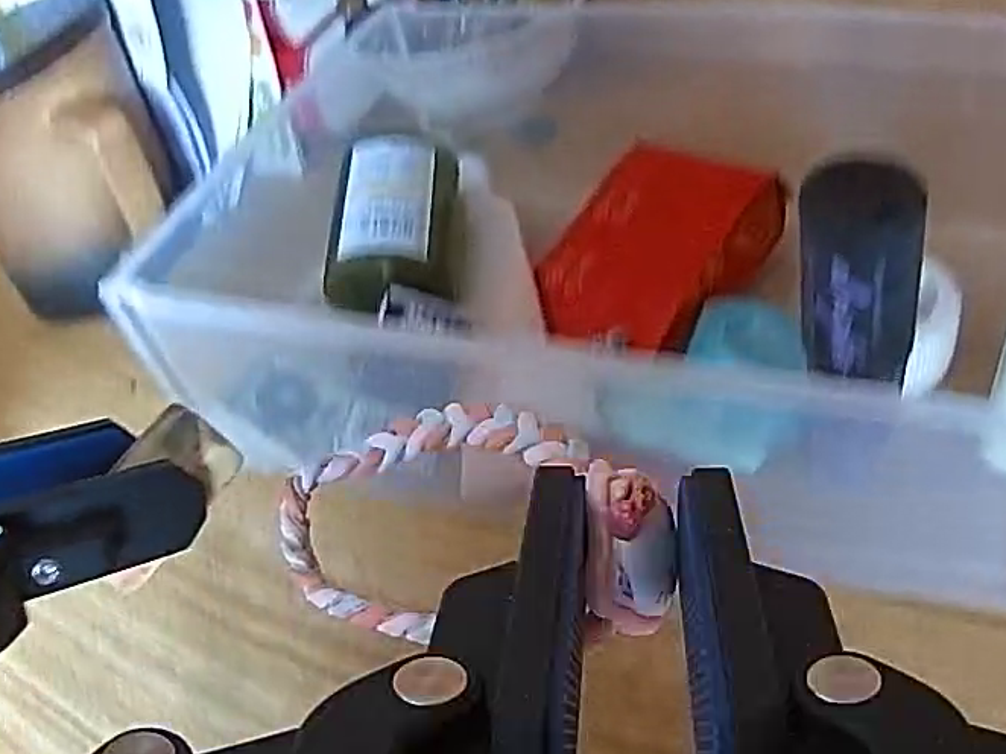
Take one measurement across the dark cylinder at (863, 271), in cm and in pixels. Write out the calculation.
Real size ~ 2.5 cm
Edges: (799, 266), (922, 276)
Size in the image = sqrt((922 - 799)**2 + (276 - 266)**2) = 123 px
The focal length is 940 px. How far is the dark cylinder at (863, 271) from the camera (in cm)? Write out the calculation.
Depth = focal length * real size / size in the image = 940 * 2.5 / 123 = 19.1 cm
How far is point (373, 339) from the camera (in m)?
0.20
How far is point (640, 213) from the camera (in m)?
0.30
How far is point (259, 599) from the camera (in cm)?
23.6
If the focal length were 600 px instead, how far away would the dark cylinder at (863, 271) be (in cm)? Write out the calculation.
Depth = focal length * real size / size in the image = 600 * 2.5 / 123 = 12.2 cm
